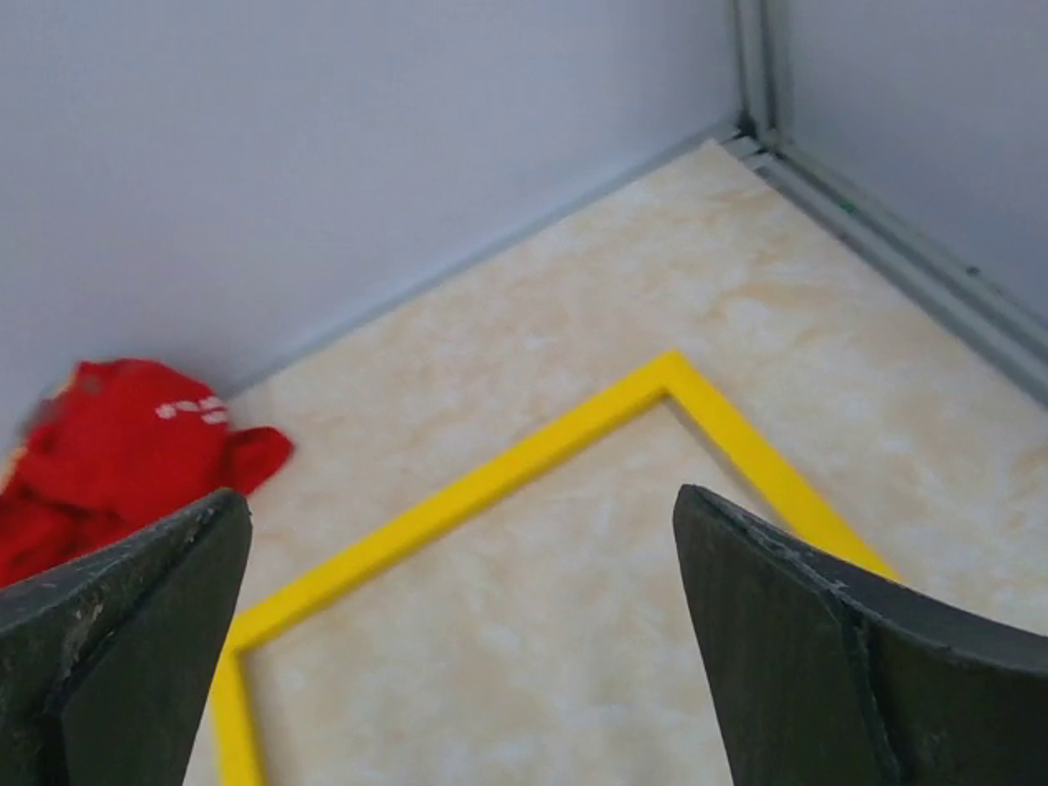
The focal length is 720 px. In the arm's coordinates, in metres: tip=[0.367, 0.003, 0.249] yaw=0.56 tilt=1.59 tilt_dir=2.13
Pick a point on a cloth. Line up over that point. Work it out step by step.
Cloth: at (135, 448)
Spot straight below the gripper: (661, 780)
Gap right in the picture ≈ -0.303 m
Gap up in the picture ≈ 0.210 m
Picture right, in the arm's axes = (cos(yaw), sin(yaw)) = (cos(0.56), sin(0.56)) = (0.847, 0.531)
Picture up, in the arm's axes = (-sin(yaw), cos(yaw)) = (-0.531, 0.847)
Move = gap right × picture right + gap up × picture up = -0.303 × (0.847, 0.531) + 0.210 × (-0.531, 0.847) = (-0.368, 0.017) m
Goal = tip + move = (0.367, 0.003) + (-0.368, 0.017) = (-0.001, 0.020) m
Distance to move = √((-0.368)² + 0.017²) = 0.368 m
Lined up already (within 0.02 m)? 0.368 ≥ 0.02, so no
